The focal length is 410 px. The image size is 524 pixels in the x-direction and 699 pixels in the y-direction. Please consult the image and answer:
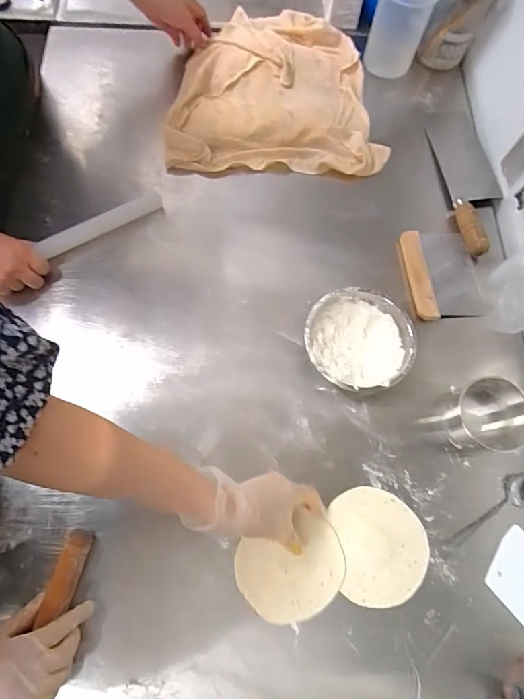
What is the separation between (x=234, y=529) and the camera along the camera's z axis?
0.428m

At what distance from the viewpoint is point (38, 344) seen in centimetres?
31.3

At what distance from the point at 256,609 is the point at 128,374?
342 millimetres

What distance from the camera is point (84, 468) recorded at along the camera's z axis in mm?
354

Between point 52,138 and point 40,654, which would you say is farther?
point 52,138

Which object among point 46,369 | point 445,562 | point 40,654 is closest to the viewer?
point 46,369

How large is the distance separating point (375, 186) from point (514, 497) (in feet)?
1.718

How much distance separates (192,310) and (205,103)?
1.270ft

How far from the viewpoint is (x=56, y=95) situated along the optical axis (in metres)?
0.730

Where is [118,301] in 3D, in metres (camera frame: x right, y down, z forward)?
(-0.218, -0.073, 0.619)

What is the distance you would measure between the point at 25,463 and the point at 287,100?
693mm

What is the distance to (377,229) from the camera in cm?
68.0

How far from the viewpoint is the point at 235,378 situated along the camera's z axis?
576 millimetres

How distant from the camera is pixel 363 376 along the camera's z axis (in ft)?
1.837

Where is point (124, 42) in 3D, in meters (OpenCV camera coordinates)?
(-0.272, -0.605, 0.806)

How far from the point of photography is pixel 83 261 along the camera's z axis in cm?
63.0

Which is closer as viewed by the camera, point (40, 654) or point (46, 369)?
point (46, 369)

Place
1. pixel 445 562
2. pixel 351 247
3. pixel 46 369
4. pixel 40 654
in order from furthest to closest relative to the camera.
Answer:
pixel 351 247 → pixel 445 562 → pixel 40 654 → pixel 46 369

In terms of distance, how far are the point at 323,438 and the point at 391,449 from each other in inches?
3.73

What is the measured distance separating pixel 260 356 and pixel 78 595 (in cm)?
36.9

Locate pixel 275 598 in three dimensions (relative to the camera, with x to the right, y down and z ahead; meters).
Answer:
(0.016, 0.299, 0.485)

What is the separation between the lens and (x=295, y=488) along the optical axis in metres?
0.482

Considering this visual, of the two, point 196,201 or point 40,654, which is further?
point 196,201
